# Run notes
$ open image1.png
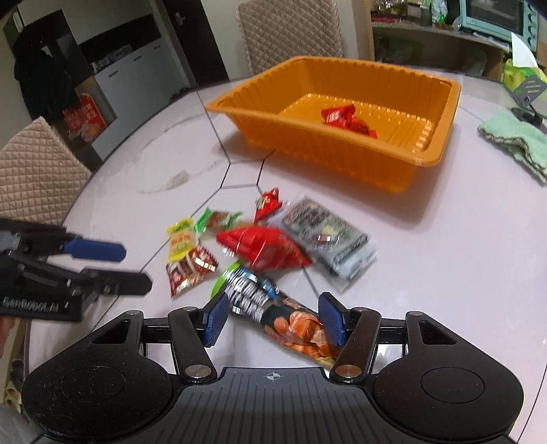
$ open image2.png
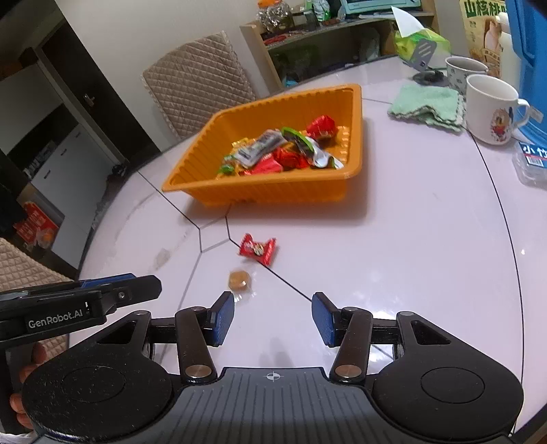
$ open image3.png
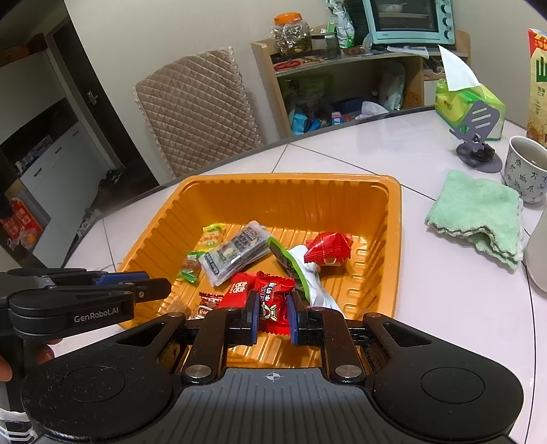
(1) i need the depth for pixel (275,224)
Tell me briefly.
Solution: Estimated at 316mm.
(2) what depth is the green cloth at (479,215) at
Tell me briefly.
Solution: About 213mm.
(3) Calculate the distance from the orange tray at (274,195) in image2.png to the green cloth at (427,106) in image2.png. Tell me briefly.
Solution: The distance is about 275mm.
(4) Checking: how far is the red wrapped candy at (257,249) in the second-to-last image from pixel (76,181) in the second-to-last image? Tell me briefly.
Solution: I get 2665mm.
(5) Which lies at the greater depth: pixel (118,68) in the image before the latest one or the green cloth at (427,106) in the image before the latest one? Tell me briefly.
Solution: It's pixel (118,68) in the image before the latest one.
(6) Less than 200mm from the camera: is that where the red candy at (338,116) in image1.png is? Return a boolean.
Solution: false
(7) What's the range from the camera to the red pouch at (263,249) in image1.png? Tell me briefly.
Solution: Maybe 177mm.
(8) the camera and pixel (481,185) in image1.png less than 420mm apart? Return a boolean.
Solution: true
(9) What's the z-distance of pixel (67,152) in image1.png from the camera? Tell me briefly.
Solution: I'd say 712mm.
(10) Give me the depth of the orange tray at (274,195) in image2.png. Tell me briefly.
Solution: Somewhere near 319mm.
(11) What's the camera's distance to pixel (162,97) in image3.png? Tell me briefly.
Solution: Around 842mm.
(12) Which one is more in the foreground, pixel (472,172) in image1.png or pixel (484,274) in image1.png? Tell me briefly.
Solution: It looks like pixel (484,274) in image1.png is nearer.
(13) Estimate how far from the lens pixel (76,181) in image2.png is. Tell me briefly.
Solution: Maybe 1979mm.
